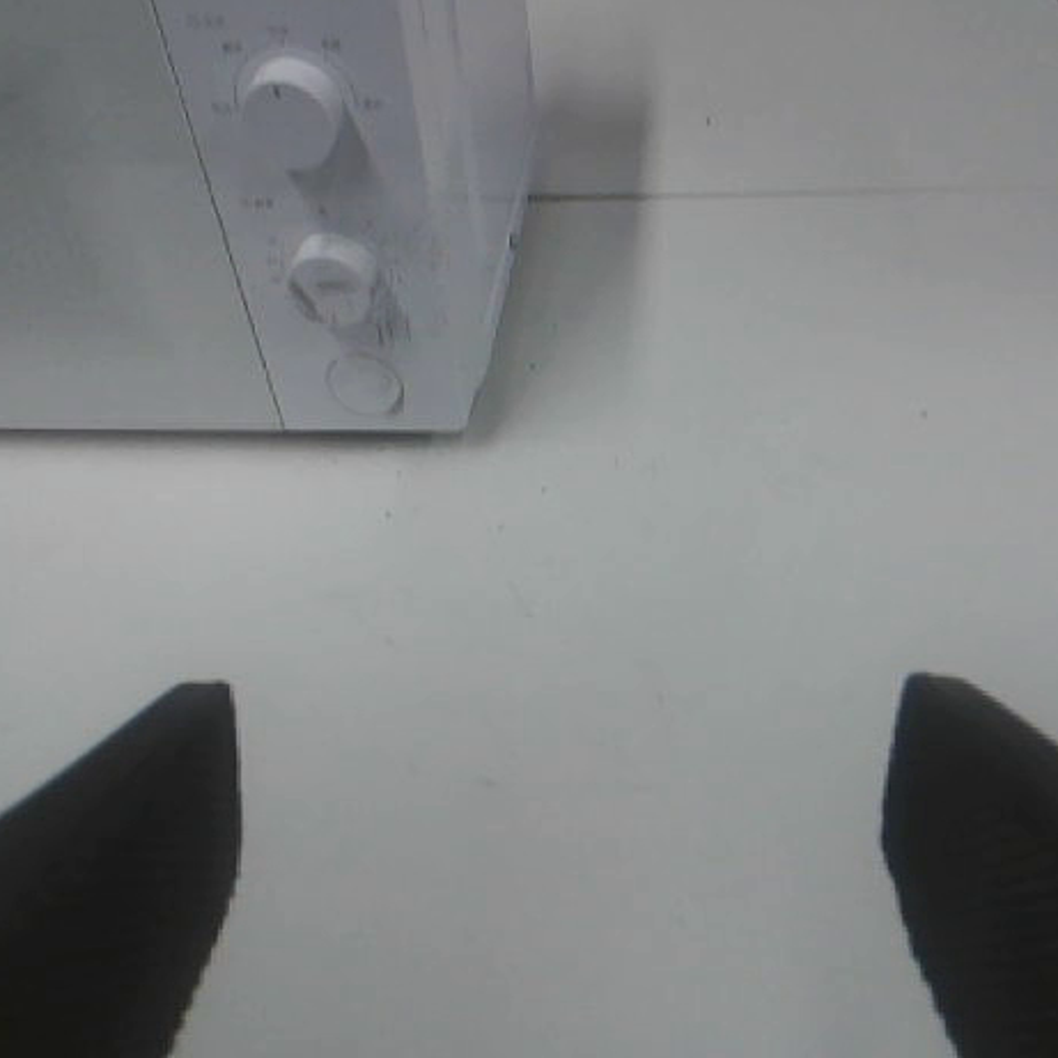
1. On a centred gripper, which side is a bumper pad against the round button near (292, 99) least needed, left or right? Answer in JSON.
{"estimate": "right"}
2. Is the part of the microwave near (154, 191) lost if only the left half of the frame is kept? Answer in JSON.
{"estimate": "no"}
